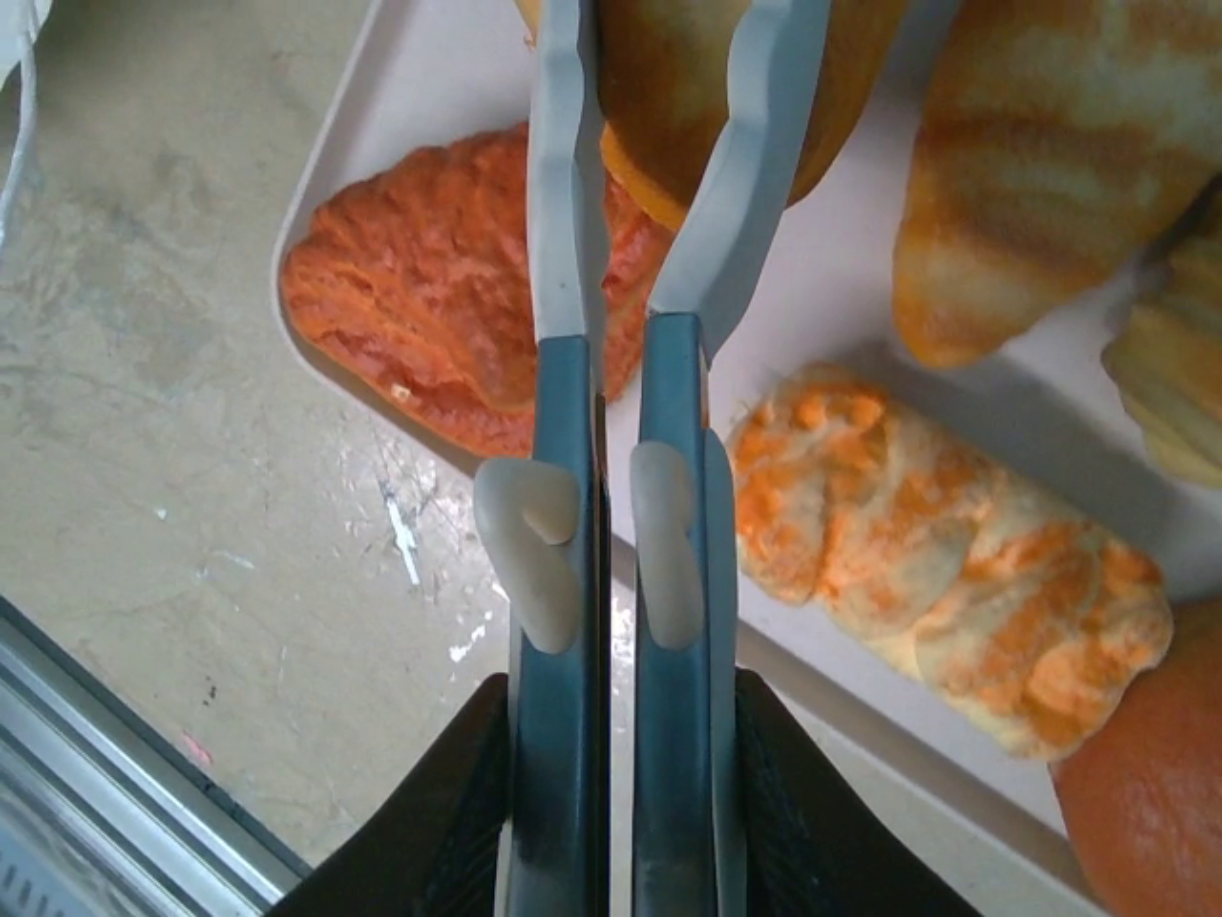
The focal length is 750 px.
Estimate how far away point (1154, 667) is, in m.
0.174
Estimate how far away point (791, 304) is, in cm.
21.4
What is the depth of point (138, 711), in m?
0.319
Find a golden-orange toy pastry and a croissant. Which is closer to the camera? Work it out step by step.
Golden-orange toy pastry: pixel (405, 285), depth ≈ 20.0 cm
Croissant: pixel (1003, 600), depth ≈ 16.8 cm
Compare the depths: 16.8 < 20.0
Closer to the camera: croissant
